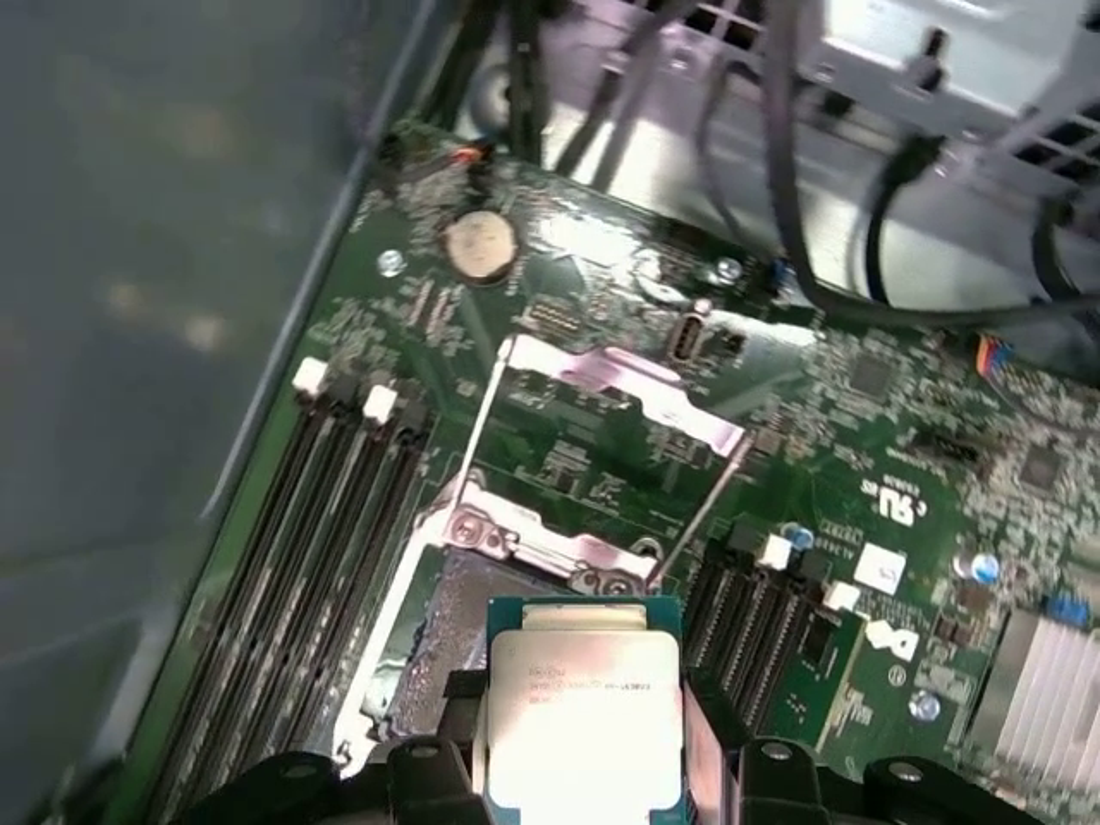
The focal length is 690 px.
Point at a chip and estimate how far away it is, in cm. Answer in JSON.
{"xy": [868, 377], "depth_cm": 20.4}
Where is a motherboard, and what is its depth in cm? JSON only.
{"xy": [552, 391], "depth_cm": 20.2}
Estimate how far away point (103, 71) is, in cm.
10.1
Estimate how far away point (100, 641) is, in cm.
16.5
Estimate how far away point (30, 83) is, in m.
0.091
